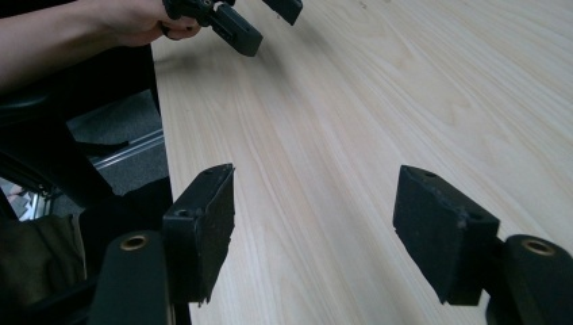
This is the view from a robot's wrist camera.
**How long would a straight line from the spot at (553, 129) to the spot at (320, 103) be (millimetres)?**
177

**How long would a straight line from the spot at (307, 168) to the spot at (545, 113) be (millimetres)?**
184

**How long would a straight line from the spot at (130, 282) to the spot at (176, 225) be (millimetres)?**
15

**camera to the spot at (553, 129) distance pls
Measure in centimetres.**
21.1

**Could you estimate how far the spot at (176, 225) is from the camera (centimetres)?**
6.7

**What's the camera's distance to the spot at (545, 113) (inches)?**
8.7

